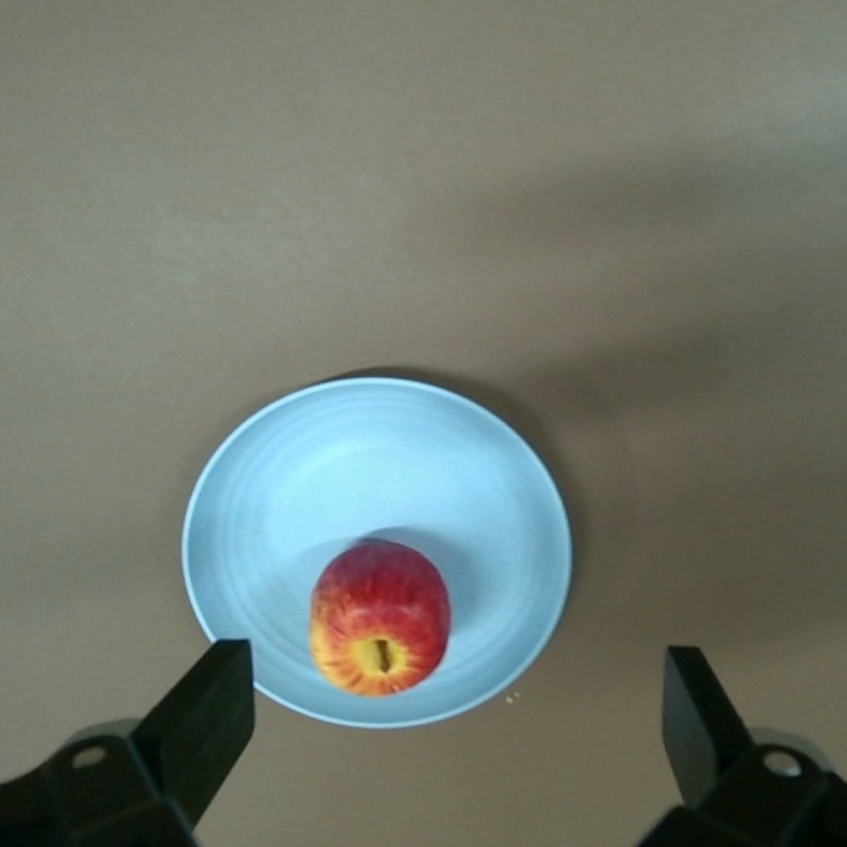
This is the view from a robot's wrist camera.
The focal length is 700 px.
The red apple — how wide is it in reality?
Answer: 67mm.
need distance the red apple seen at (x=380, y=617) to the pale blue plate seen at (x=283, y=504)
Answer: 88mm.
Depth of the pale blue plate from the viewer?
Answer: 368mm.
